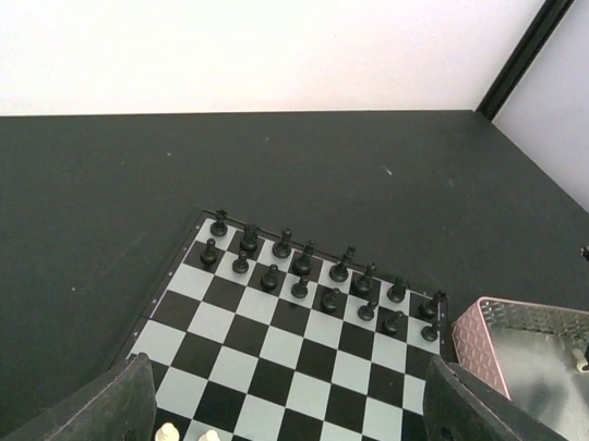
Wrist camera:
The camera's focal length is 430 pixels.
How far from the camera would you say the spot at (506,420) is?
Somewhere near 63 millimetres.
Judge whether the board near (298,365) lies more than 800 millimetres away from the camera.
No
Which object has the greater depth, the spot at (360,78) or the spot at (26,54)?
The spot at (360,78), I'd say.
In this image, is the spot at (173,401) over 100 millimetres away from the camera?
Yes
